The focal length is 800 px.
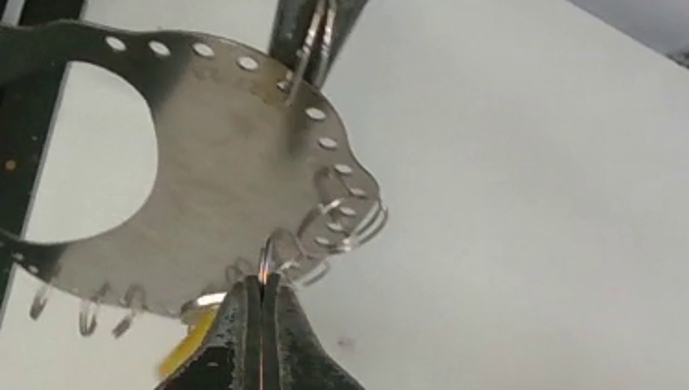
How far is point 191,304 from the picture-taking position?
0.191 m

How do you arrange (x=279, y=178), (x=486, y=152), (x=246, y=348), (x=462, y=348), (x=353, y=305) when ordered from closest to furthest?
(x=246, y=348) → (x=279, y=178) → (x=353, y=305) → (x=462, y=348) → (x=486, y=152)

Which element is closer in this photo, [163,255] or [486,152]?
[163,255]

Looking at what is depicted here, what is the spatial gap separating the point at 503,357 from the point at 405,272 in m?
0.103

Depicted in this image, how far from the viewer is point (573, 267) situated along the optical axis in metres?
0.687

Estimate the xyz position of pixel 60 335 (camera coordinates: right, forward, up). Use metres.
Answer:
(-0.155, 0.419, -0.076)

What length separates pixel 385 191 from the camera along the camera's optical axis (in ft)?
1.948

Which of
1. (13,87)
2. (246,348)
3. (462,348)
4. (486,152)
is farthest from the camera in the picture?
(486,152)

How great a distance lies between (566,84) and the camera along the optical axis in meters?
0.772

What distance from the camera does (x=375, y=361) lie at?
56.3 cm

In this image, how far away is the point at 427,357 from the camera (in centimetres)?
56.3

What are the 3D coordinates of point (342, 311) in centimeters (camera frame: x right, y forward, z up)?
(-0.3, 53.4, -7.8)

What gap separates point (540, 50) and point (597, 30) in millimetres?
103

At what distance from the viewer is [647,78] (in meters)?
0.857

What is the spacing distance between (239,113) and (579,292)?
563 mm

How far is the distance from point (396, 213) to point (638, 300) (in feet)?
0.868

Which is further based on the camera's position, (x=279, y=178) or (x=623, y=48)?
(x=623, y=48)

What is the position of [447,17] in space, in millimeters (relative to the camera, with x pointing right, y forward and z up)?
(88, 707, 154)

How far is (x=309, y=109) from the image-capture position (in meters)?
0.169

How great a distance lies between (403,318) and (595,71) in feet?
1.253

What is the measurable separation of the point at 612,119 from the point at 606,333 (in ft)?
0.731

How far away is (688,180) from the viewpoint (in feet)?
2.722
